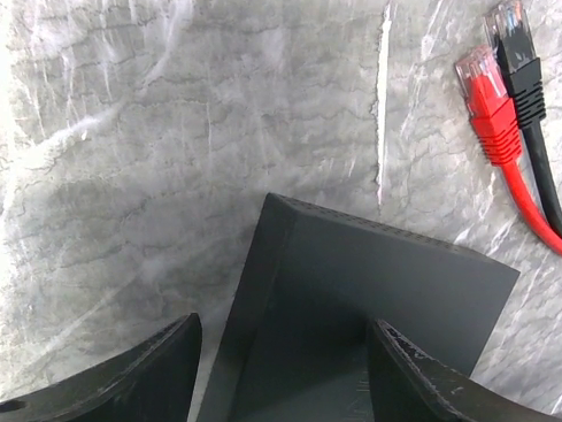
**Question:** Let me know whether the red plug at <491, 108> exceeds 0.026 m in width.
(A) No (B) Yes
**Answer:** (A) No

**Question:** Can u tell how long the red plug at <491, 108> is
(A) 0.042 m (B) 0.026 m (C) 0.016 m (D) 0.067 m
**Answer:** (A) 0.042 m

